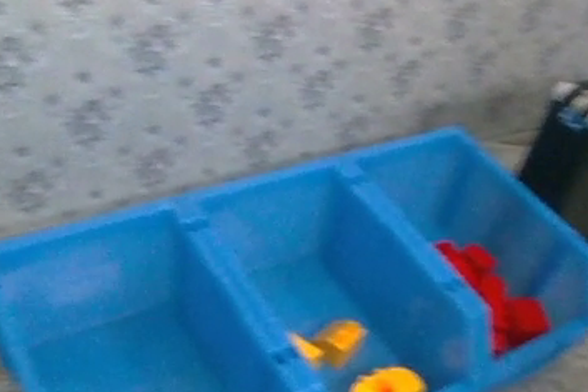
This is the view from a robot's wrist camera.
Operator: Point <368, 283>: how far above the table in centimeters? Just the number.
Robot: 4.4
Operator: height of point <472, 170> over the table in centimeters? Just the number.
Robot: 9.1
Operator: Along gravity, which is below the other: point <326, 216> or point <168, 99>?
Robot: point <326, 216>
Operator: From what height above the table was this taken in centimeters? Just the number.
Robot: 47.1
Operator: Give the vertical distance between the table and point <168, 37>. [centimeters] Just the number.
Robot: 17.2
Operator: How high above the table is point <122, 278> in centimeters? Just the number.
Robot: 4.7
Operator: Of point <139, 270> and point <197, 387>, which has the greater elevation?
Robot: point <139, 270>
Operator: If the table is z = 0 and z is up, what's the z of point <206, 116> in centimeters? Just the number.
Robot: 8.5
